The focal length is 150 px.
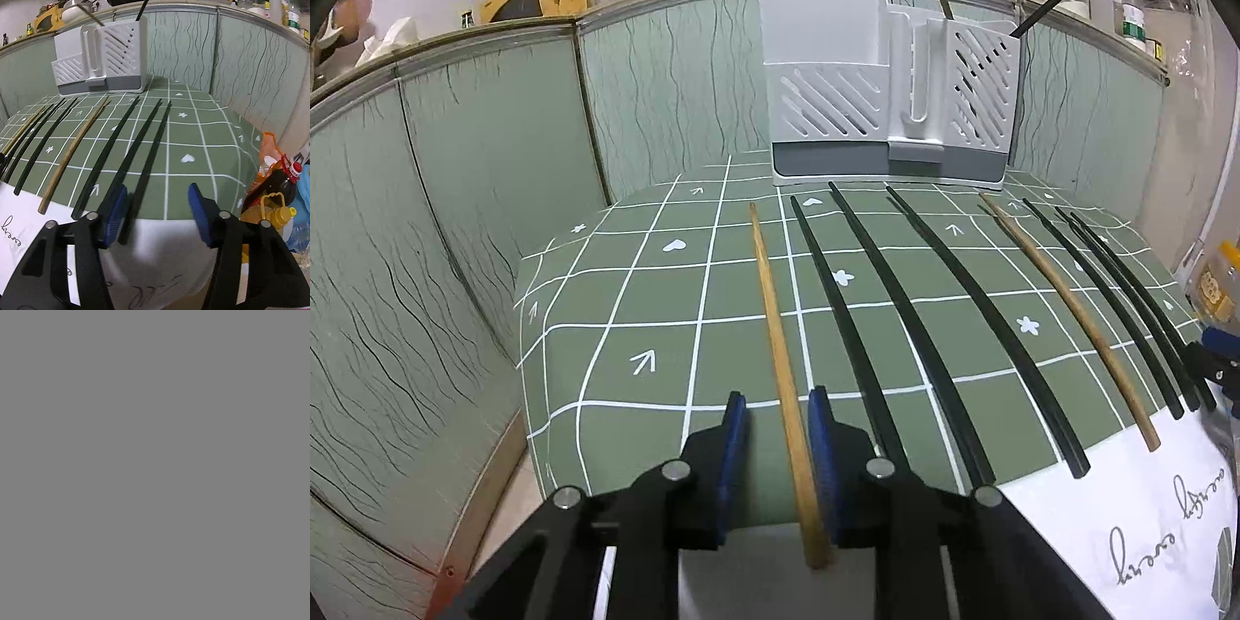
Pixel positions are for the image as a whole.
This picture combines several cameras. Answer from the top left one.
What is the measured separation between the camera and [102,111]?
245 mm

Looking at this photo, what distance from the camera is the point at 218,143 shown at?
0.600ft

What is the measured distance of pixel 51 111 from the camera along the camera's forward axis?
259mm

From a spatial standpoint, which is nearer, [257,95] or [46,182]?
[46,182]

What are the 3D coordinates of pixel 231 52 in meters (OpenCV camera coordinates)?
(0.290, -0.390, 0.399)

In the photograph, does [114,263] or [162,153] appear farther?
[162,153]

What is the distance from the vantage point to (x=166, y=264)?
0.293 feet

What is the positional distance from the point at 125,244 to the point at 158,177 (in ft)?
0.240

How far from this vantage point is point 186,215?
11.7 cm

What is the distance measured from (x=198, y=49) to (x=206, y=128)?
460 millimetres

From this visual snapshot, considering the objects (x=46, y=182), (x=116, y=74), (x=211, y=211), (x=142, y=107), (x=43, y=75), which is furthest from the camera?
(x=43, y=75)

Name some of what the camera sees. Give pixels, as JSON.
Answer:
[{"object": "table stand bottles", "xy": [278, 190]}]

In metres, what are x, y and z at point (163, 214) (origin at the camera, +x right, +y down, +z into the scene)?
(0.007, 0.051, 0.119)

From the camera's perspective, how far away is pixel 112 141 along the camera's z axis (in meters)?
0.185

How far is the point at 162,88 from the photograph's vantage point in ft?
1.107

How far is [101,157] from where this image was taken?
0.547ft

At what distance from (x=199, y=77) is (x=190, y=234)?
0.599m

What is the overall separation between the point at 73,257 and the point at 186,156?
15.6cm
